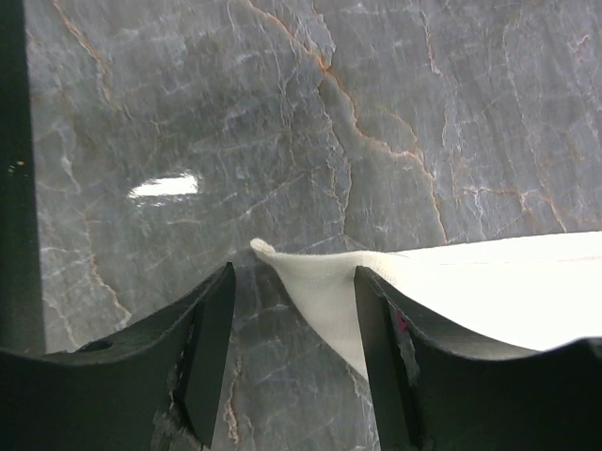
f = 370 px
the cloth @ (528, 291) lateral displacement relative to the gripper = 13 cm right
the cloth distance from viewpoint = 21 cm
